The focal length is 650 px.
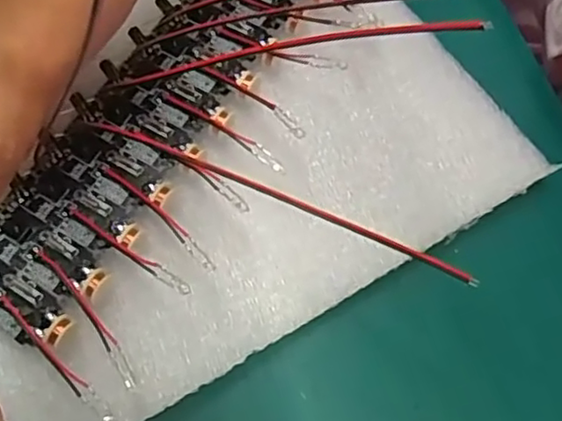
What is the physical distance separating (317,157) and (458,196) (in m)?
0.044

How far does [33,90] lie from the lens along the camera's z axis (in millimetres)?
159

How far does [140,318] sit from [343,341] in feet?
0.195

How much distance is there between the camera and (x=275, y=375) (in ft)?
0.619

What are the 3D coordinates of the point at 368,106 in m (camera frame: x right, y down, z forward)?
(0.029, -0.034, 0.215)

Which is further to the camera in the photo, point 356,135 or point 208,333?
point 356,135

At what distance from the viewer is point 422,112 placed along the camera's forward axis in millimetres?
216

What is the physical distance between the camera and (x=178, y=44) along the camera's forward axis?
214mm

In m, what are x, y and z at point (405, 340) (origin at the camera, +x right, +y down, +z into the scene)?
(0.036, 0.038, 0.196)

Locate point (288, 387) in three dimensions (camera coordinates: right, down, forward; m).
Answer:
(0.002, 0.050, 0.188)

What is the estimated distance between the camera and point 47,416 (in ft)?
0.555

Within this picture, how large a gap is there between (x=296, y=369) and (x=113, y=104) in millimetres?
99

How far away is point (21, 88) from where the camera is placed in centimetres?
15.8

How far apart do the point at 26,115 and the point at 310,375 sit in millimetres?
106

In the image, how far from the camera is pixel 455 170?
208 mm

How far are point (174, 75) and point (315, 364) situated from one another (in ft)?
0.330

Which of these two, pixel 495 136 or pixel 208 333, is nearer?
pixel 208 333

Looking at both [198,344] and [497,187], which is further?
[497,187]

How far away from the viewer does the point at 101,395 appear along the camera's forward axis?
0.169 metres

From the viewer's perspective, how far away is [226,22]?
8.60 inches

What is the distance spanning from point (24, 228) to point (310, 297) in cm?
8.6
